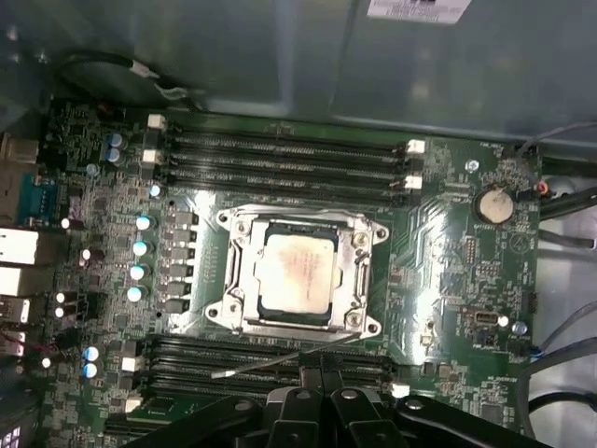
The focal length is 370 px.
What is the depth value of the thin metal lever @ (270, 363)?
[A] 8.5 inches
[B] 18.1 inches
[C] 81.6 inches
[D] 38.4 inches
A

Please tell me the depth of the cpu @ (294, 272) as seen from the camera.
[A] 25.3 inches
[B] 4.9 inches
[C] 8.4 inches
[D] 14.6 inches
C

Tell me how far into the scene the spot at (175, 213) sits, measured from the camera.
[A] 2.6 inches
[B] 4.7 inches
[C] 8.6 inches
C

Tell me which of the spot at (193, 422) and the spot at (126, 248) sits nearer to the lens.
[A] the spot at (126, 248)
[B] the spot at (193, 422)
B

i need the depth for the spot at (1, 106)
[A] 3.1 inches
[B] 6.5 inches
B

